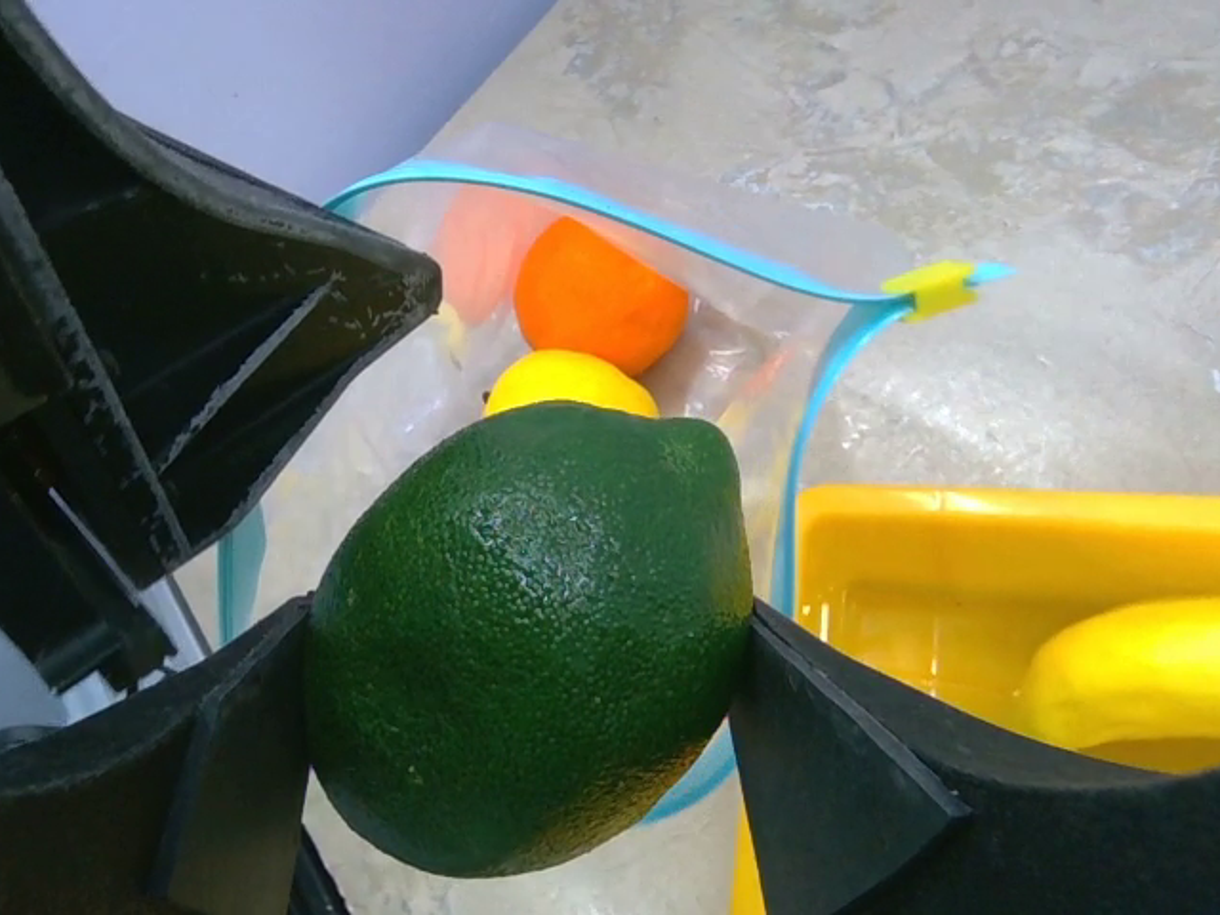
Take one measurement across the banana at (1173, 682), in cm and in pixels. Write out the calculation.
Actual size ≈ 3.4 cm
Opposite edges: (1172, 602), (1174, 739)
Apparent size = √((1174 - 1172)² + (739 - 602)²) = 137 px
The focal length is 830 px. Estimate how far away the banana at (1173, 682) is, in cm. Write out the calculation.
Distance from the camera = focal length · actual size / apparent size = 830 · 3.4 / 137 = 20.6 cm
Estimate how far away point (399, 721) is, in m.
0.108
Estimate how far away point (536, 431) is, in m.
0.122
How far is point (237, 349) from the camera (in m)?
0.138
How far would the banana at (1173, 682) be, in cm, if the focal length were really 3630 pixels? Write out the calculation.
Distance from the camera = focal length · actual size / apparent size = 3630 · 3.4 / 137 = 90.1 cm
